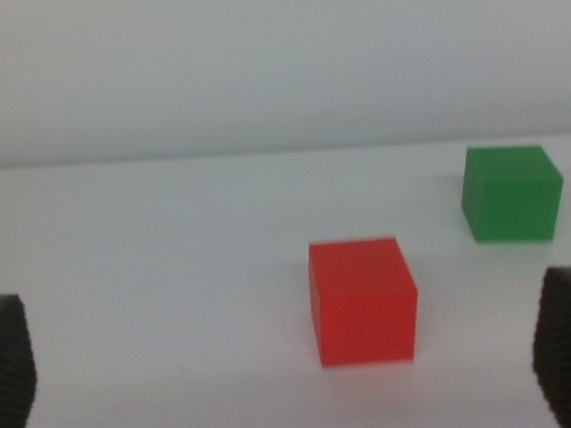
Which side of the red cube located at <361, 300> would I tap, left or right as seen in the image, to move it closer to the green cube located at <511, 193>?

left

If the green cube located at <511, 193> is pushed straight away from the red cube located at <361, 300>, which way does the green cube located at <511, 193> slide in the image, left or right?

right

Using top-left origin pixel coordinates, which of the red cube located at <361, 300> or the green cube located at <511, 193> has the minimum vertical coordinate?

the green cube

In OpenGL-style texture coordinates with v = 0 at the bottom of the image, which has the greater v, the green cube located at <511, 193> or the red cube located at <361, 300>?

the green cube

